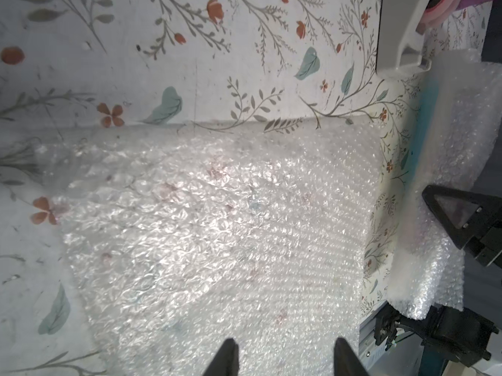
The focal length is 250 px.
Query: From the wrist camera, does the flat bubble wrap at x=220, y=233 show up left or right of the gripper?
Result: left
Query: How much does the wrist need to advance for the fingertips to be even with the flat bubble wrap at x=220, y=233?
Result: 0.102 metres
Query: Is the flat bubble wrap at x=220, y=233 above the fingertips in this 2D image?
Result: yes
